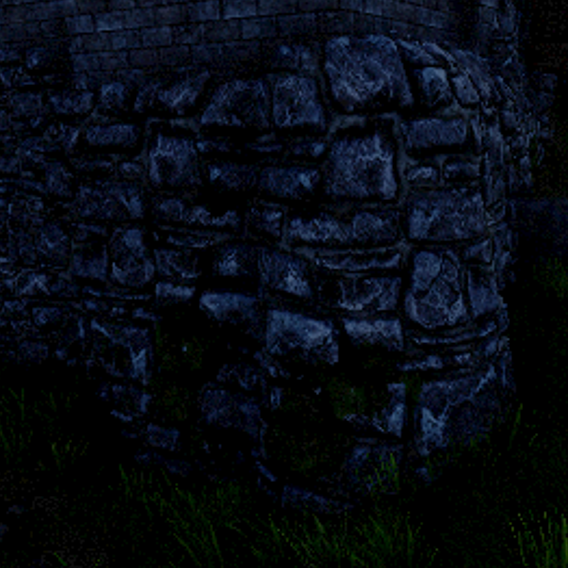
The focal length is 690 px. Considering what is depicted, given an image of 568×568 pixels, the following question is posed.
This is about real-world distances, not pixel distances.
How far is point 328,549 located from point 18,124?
21.9ft

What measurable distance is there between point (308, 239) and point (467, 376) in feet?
6.41

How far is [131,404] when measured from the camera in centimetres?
853

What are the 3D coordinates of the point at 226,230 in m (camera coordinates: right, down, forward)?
(-0.58, -0.48, 7.64)

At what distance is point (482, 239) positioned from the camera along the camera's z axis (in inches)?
267

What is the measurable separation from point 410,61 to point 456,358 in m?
2.70

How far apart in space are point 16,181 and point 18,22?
1.81m

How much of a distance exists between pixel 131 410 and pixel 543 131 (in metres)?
9.59

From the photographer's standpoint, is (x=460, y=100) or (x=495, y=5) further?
(x=495, y=5)

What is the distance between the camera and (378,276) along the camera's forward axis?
637 centimetres

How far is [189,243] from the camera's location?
7.85 m

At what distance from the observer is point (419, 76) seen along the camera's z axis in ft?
21.5

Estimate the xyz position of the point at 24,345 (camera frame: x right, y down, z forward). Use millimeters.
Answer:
(-3443, 919, 9527)

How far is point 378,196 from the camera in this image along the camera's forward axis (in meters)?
6.40

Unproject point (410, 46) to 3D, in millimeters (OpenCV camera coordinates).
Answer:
(1192, -2085, 6834)

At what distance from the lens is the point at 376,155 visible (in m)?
6.41

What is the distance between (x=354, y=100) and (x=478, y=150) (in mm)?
1318

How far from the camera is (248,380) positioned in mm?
7431

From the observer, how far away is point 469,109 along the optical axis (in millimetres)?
6924
